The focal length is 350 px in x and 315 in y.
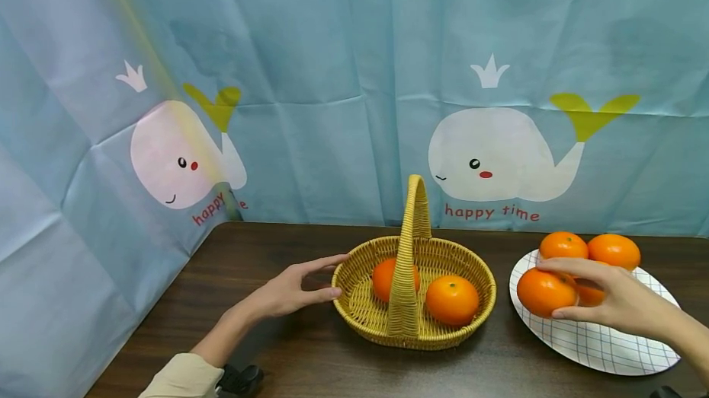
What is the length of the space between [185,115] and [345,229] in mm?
392

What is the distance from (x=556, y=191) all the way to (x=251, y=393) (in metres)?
0.584

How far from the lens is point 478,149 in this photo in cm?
57.1

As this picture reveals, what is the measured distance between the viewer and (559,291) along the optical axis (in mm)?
437

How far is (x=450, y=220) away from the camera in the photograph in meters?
0.700

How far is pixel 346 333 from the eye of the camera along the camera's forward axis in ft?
1.823

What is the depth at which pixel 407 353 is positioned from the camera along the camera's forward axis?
1.675ft

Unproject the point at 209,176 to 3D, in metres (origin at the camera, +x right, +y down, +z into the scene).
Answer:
(-0.289, -0.050, 0.753)

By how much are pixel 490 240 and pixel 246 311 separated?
476 millimetres

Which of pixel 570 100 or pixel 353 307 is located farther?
pixel 353 307

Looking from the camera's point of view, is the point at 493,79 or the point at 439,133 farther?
the point at 439,133

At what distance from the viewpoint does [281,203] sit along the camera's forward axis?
2.408 ft

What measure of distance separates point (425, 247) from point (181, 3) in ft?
1.736

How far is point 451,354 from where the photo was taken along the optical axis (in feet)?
1.639

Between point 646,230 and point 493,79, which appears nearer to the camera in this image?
point 493,79

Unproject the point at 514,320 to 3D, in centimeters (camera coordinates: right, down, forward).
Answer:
(24.9, 21.2, 52.9)

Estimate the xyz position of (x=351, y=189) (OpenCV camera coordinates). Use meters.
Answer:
(-0.004, -0.020, 0.680)

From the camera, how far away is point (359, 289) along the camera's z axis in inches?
23.94

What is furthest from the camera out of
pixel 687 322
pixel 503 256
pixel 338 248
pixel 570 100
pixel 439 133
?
pixel 338 248

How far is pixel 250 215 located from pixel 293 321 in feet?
0.962

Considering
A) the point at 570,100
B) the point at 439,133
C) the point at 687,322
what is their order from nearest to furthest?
the point at 687,322 < the point at 570,100 < the point at 439,133

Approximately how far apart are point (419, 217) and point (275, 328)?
0.298 m

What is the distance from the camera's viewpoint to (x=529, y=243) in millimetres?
661
